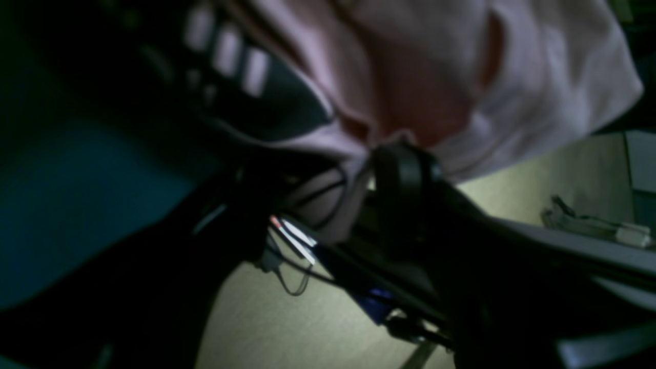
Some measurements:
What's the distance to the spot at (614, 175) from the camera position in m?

1.74

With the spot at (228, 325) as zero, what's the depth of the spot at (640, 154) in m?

1.03

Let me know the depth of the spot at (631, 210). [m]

1.97

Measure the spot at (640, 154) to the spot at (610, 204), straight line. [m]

0.46

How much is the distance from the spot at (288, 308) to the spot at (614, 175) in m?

2.16

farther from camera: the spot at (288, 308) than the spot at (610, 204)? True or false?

False.

